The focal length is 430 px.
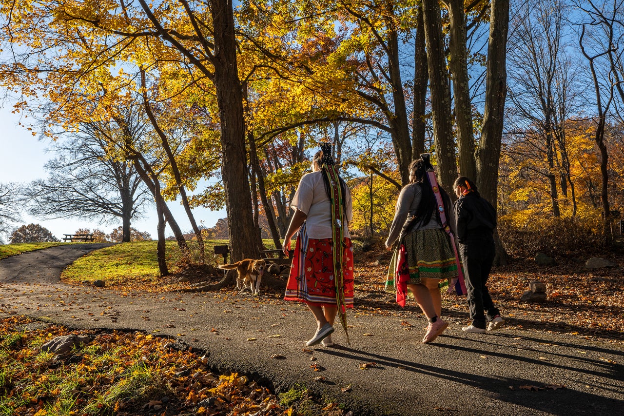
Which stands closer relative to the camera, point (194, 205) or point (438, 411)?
point (438, 411)

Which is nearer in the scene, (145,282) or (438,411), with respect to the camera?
(438,411)

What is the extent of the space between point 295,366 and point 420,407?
54.0 inches

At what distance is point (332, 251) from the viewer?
4426 mm

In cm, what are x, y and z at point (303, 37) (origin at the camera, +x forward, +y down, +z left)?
(1488, -590, 30)

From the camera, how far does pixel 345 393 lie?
3.42 meters

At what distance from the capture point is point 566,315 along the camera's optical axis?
7.37m

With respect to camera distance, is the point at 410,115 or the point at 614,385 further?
the point at 410,115

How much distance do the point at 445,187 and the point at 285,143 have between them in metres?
20.1

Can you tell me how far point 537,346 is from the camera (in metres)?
4.85

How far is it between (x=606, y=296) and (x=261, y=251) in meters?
8.86

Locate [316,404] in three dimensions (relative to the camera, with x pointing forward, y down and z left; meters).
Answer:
(3.33, 1.52, -0.04)

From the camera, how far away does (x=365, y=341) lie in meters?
5.11

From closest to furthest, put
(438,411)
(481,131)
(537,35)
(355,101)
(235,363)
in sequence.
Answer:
(438,411) → (235,363) → (481,131) → (355,101) → (537,35)

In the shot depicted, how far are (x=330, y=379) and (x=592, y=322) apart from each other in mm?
5357

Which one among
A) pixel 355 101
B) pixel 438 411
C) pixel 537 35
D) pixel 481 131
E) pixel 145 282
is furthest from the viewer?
pixel 537 35

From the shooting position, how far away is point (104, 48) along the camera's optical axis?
38.0 feet

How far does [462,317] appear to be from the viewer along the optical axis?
7258 mm

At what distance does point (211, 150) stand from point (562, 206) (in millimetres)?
17908

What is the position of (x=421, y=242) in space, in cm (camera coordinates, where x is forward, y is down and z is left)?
(469, 38, -120)

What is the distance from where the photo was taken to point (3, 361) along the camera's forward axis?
18.1 ft

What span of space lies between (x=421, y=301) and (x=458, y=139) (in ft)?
22.6

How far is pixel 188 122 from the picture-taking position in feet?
65.5
